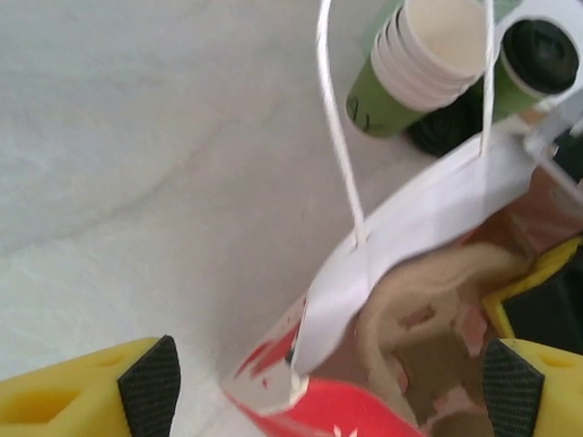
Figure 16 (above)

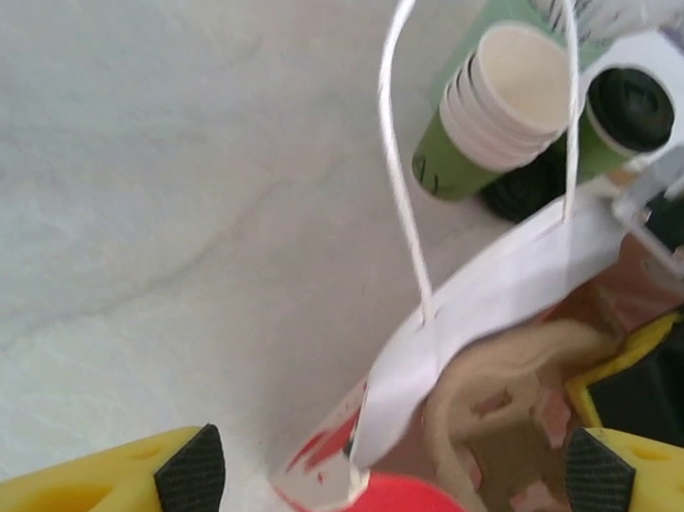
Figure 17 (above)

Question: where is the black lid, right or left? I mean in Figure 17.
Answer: Right.

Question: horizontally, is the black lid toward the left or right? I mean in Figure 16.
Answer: Right.

